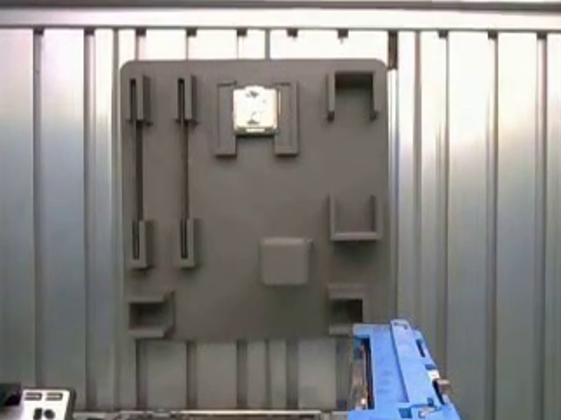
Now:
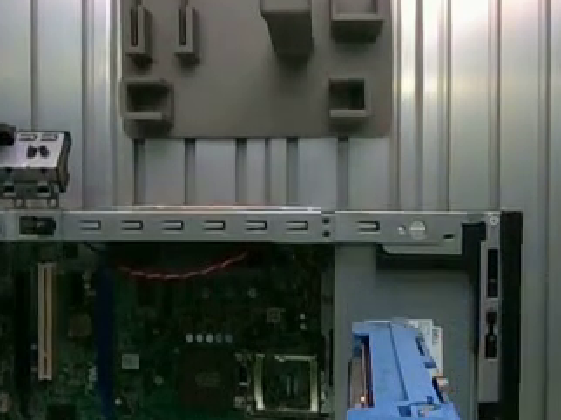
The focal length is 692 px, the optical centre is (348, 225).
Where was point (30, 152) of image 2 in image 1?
[36, 414]
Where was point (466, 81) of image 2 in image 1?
[462, 279]
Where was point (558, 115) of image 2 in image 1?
[553, 312]
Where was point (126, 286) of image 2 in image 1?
out of view
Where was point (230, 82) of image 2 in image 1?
[231, 286]
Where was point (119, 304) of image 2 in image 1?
out of view
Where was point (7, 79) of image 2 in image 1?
[11, 281]
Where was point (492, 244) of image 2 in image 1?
out of view
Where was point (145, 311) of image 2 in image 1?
out of view
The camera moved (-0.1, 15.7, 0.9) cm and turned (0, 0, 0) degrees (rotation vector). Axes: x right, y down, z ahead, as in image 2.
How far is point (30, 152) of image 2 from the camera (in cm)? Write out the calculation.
Same point in image 1: (36, 414)
Lens distortion: small
With the camera's turn undone = (36, 414) rotated by (0, 0, 0) degrees = (36, 414)
Disparity in y = 414 - 152 = 262 px
Pixels from centre = 414 - 225 = 189 px
Depth = (focal length * move down - pixels from centre * move ahead) / disparity = (692 * 15.7 - 189 * 0.9) / 262 = (10864.4 - 170.1) / 262 = 10694.3 / 262 = 40.8 cm
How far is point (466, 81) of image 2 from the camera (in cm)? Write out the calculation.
Same point in image 1: (462, 279)
Lens distortion: small
With the camera's turn undone = (462, 279) rotated by (0, 0, 0) degrees = (462, 279)
Disparity in y = 279 - 81 = 198 px
Pixels from centre = 279 - 225 = 54 px
Depth = (focal length * move down - pixels from centre * move ahead) / disparity = (692 * 15.7 - 54 * 0.9) / 198 = (10864.4 - 48.6) / 198 = 10815.8 / 198 = 54.6 cm
